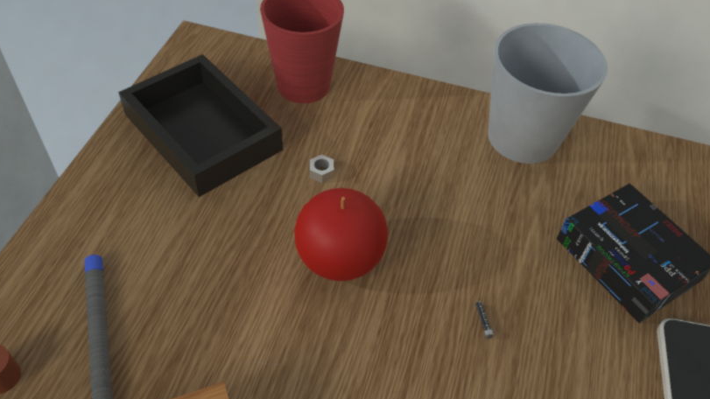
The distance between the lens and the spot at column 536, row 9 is seven hundred fifty-nine millimetres.
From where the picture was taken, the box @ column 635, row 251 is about four hundred seventy-eight millimetres away.
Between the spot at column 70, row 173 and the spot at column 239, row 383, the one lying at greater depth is the spot at column 70, row 173.
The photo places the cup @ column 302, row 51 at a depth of five hundred forty-two millimetres.
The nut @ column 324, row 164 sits five hundred forty-eight millimetres from the camera.
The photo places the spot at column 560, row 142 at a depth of five hundred fifty-two millimetres.
